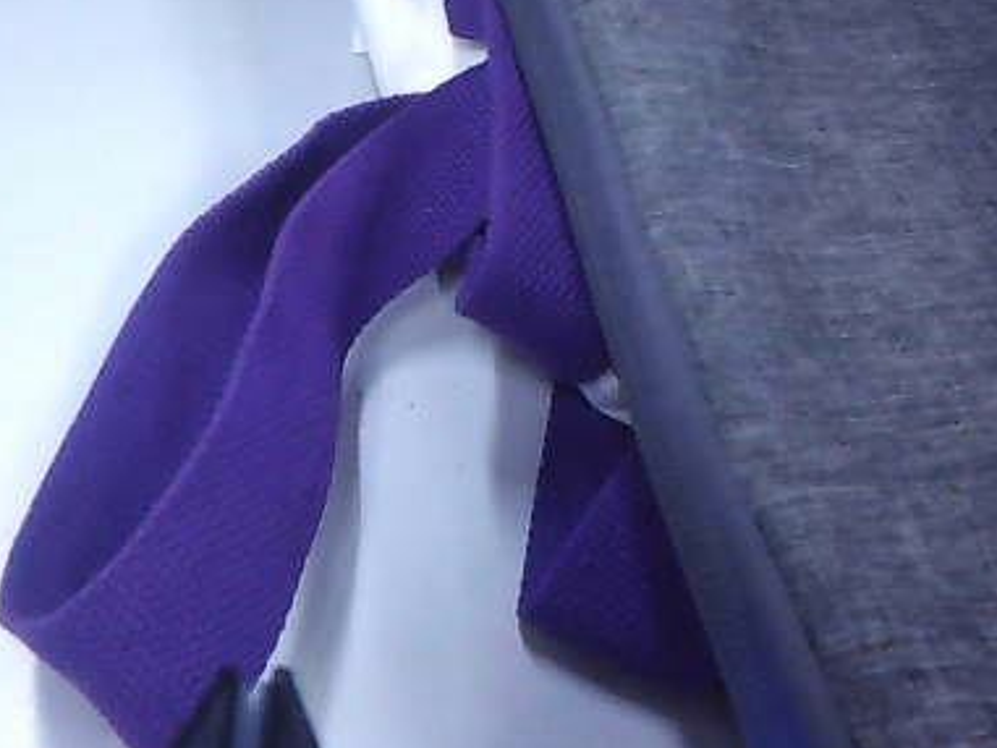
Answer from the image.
Determine if the end effector, advanced 300 mm along its pointing direction, would still be short of the purple strap at <270, 388>. True or false?

false

